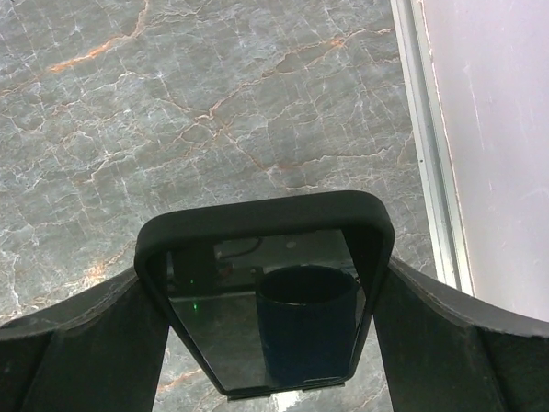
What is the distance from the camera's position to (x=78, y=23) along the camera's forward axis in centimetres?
29.5

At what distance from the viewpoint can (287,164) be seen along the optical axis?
0.292 metres

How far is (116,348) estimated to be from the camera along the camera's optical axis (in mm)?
92

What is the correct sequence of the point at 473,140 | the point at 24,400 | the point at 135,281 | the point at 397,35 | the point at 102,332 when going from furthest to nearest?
the point at 397,35
the point at 473,140
the point at 135,281
the point at 102,332
the point at 24,400

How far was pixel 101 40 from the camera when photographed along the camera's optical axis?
29.4 centimetres

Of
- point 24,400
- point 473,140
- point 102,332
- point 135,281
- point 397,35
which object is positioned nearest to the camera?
point 24,400

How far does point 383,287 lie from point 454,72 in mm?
247

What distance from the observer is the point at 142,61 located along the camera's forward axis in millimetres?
294

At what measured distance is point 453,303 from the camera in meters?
0.087

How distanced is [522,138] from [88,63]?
33.0 cm

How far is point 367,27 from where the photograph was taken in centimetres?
30.6

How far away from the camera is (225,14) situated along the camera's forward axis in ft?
0.989

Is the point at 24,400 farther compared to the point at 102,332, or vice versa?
the point at 102,332

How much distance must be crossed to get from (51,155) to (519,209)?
1.151 ft

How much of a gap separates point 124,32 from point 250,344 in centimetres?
27.3

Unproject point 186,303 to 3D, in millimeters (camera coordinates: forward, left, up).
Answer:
(121, 30, -33)

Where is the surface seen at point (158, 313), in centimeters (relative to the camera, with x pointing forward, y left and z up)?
(12.3, 4.0, -3.7)

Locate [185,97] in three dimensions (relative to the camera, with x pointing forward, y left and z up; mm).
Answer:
(293, 73, 89)

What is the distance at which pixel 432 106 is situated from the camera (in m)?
0.308

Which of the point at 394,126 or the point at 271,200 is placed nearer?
the point at 271,200

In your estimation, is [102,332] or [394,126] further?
[394,126]

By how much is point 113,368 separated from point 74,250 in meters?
0.219

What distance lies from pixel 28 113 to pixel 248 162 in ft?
0.591
